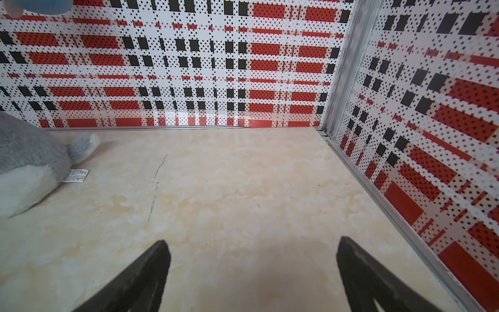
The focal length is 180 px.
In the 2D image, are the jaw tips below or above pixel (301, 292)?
above
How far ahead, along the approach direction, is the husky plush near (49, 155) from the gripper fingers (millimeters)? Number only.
165
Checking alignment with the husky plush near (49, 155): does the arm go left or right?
left
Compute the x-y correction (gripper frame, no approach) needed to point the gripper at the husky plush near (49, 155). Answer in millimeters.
299 left, then 30 down
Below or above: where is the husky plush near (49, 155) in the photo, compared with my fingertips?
above
